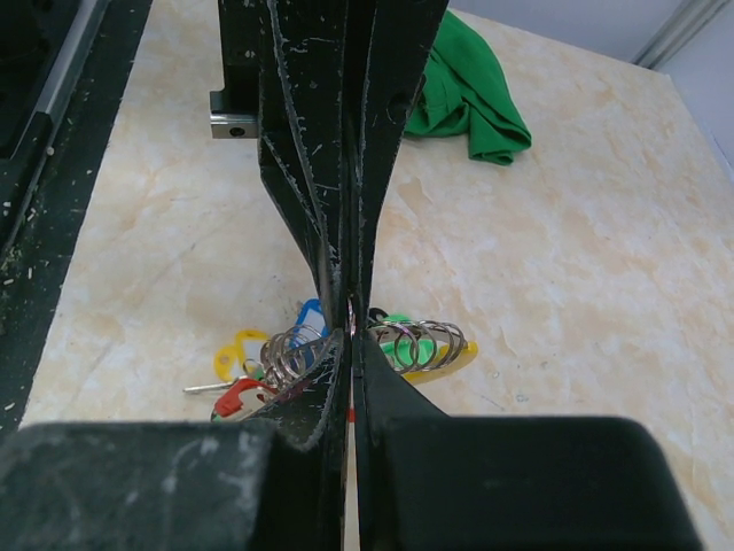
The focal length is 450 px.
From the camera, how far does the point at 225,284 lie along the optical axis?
303mm

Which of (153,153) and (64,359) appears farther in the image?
(153,153)

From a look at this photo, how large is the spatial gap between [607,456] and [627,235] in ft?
1.64

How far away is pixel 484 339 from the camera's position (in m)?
0.34

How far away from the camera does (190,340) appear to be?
0.28 meters

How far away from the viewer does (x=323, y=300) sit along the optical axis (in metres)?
0.17

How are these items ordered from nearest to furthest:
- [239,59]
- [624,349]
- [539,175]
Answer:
1. [239,59]
2. [624,349]
3. [539,175]

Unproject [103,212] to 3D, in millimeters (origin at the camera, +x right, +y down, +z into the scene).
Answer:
(-178, -45, 301)

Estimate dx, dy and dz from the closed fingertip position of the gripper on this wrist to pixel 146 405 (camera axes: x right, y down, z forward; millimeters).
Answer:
(-121, 52, 104)

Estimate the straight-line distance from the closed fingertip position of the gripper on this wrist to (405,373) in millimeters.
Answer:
34

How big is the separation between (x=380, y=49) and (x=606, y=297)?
363 mm

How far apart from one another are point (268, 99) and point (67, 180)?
0.25 m

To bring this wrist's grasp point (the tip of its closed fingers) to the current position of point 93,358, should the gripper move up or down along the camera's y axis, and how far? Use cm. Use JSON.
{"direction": "down", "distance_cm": 2.6}

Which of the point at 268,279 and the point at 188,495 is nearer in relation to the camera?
the point at 188,495

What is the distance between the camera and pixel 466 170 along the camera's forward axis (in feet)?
1.42

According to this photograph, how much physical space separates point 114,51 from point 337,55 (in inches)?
14.68

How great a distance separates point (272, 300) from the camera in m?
0.31

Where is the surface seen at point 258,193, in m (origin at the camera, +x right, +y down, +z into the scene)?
(-0.084, -0.066, 0.347)

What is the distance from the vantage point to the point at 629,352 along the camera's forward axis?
0.38m

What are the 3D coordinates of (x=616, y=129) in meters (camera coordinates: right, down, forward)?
(0.313, -0.188, 0.559)

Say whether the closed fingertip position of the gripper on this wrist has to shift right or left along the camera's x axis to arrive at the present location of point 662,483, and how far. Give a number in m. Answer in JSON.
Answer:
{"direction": "right", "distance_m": 0.025}

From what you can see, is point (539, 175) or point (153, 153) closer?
point (153, 153)

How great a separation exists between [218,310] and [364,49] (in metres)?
0.21

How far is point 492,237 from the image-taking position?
15.74 inches

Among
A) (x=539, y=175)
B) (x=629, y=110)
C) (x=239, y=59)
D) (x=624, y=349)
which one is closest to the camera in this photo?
(x=239, y=59)

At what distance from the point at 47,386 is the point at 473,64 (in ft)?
1.41

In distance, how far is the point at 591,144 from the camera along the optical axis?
0.52m
